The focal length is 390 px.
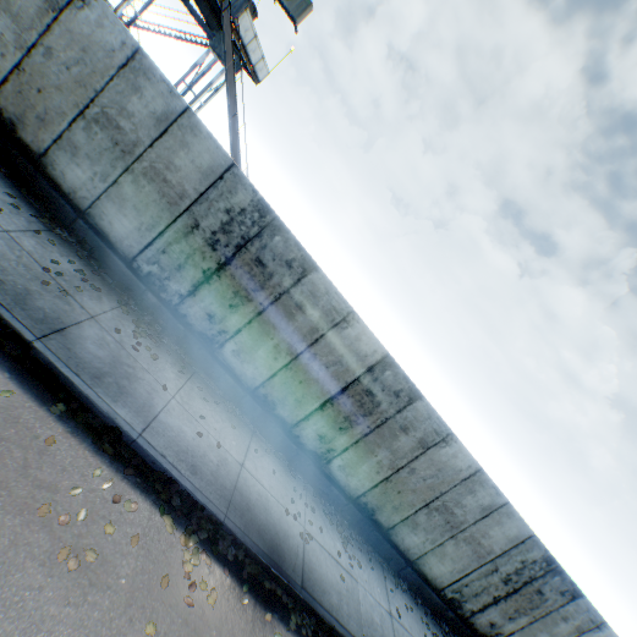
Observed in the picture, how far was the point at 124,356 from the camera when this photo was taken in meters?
6.70

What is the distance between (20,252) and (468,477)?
10040mm

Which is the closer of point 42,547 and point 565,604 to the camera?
point 42,547

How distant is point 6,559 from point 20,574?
186 millimetres

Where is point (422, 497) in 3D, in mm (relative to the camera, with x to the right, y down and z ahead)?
(2514, 4346, 9224)

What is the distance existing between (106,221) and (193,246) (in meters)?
1.74

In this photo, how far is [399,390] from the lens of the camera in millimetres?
8615

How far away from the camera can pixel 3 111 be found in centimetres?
745

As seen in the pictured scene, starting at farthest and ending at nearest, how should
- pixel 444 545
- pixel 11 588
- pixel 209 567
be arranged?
pixel 444 545 > pixel 209 567 > pixel 11 588

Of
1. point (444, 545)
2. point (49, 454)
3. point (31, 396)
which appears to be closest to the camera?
point (49, 454)

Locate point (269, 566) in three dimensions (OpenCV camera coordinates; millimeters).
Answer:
(-798, 4044, 6115)

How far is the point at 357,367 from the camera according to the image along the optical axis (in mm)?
8502

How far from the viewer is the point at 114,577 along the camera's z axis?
420 cm

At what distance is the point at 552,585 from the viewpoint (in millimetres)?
9788

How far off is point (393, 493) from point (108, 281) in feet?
25.9

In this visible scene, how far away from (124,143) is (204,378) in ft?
15.7

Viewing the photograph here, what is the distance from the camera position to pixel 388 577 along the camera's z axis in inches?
363

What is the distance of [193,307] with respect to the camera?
823 cm

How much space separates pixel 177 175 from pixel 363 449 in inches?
276

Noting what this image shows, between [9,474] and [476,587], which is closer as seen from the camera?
[9,474]

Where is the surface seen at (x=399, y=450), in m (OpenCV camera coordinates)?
(1.88, 3.10, 8.94)

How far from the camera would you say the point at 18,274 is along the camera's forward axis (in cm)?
598

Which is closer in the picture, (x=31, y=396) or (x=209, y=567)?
(x=31, y=396)
